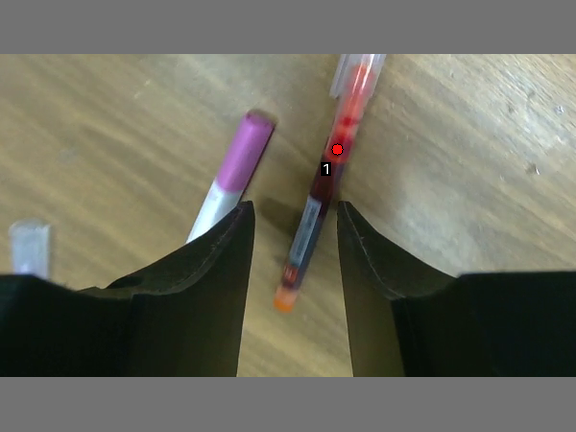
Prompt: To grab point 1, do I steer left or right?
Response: Right

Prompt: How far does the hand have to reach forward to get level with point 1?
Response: 1.2 cm

